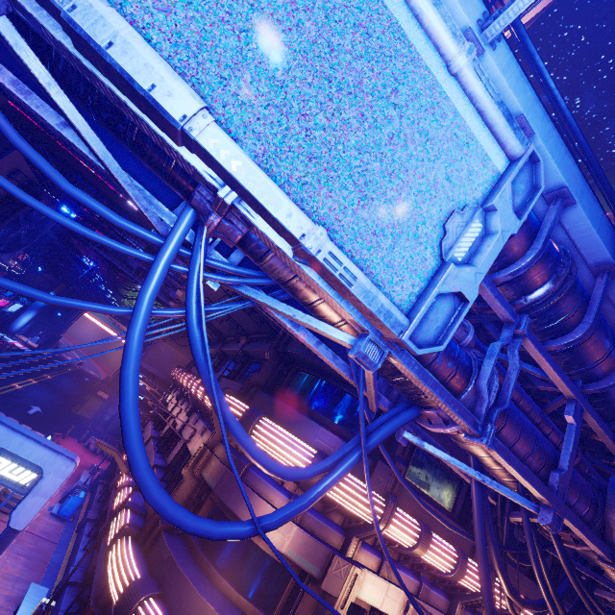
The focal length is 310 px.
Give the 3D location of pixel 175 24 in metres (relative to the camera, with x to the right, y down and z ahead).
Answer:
(-1.05, -2.25, 2.45)

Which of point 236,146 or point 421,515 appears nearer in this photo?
point 236,146

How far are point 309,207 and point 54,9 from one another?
87.0 inches

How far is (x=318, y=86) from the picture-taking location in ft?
9.57

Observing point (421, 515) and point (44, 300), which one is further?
point (421, 515)

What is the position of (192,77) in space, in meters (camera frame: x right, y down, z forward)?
(-0.94, -1.87, 2.50)

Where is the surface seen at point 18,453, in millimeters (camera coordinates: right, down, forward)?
(-4090, 2062, 4355)

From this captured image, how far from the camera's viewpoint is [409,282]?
11.0ft

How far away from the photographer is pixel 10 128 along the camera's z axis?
147 inches

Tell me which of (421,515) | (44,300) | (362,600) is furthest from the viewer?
(421,515)

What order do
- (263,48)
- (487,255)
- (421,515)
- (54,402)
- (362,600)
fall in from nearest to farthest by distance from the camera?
(263,48)
(487,255)
(362,600)
(421,515)
(54,402)

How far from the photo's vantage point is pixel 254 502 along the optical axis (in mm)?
8078

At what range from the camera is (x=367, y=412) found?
5445 millimetres

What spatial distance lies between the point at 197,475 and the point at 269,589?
141 inches

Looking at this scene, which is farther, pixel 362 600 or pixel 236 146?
pixel 362 600

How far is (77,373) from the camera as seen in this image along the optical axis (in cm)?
5362

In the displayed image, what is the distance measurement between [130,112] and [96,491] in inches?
958

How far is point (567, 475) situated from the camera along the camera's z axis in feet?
18.7

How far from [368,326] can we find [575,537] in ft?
24.9

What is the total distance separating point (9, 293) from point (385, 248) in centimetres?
6056

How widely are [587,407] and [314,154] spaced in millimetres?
7591

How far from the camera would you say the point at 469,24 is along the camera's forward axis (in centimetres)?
443

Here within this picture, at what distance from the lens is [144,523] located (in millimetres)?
10188
